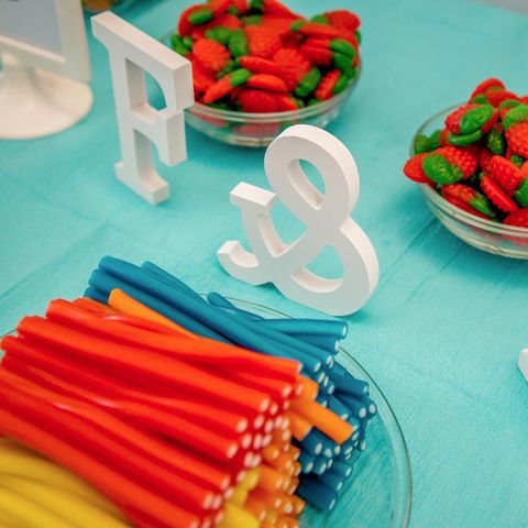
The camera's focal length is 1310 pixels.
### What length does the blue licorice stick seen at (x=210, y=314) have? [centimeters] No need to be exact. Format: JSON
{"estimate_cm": 12}

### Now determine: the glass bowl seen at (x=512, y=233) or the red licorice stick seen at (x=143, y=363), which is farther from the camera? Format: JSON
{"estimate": "glass bowl"}

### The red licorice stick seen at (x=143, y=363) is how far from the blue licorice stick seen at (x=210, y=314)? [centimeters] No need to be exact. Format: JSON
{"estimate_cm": 5}

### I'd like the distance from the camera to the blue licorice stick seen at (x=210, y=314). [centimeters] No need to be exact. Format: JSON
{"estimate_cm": 65}

